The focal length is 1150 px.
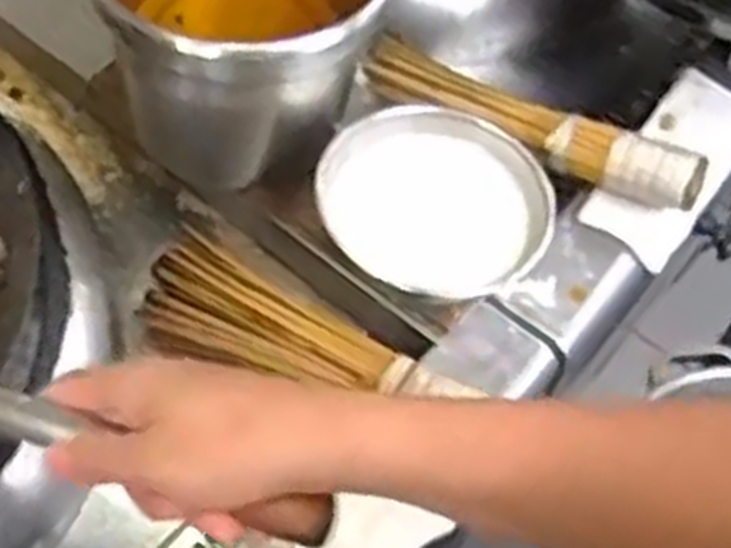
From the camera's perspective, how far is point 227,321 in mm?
827

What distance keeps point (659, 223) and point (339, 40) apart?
30.3cm

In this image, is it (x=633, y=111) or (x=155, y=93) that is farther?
(x=633, y=111)

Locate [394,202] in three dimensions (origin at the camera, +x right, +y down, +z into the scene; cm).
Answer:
(2.0, -5.2, 84.1)

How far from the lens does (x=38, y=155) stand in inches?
34.61

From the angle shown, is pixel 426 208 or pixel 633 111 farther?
pixel 633 111

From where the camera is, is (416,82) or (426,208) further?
(416,82)

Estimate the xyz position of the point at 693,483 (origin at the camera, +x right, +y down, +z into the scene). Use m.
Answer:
(0.119, 0.076, 0.447)

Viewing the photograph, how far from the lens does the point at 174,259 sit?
0.853 metres

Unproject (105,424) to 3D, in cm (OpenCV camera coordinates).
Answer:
(-12.0, 7.0, 52.7)

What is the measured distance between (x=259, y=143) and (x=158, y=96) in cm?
8.6

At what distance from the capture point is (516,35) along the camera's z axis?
3.523 feet

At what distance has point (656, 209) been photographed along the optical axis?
92.2 cm

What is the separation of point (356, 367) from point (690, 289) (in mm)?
1073

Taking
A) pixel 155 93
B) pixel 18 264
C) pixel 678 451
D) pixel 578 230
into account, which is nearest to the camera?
pixel 678 451

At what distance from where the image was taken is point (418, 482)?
1.571 feet

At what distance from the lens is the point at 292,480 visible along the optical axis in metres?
0.489

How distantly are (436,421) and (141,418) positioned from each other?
0.424 feet

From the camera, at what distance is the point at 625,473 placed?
0.455 meters

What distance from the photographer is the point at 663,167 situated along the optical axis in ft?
2.976

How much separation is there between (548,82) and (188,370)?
691 millimetres

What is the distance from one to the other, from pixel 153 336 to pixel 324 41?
0.255 metres

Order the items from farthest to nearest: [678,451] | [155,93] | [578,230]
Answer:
[578,230] → [155,93] → [678,451]
